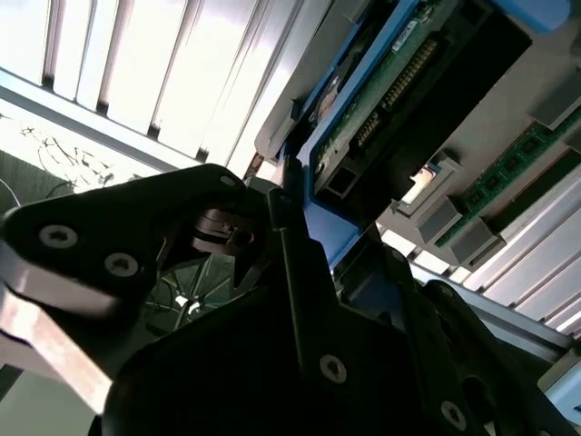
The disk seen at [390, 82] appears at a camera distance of 9.9 cm.
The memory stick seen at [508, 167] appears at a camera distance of 24.6 cm.
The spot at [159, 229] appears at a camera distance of 8.5 cm.
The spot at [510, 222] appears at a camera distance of 27.4 cm.
